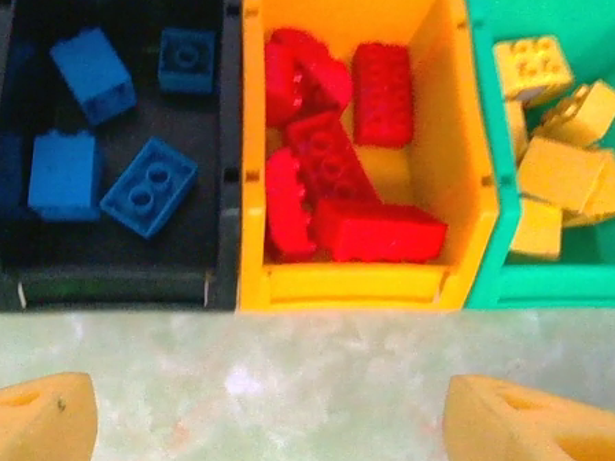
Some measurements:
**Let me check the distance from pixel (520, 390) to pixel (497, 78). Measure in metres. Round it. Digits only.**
0.23

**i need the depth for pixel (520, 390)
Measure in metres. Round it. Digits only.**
0.09

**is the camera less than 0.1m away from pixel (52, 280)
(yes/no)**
No

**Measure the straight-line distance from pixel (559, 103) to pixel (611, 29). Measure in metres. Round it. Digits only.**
0.05

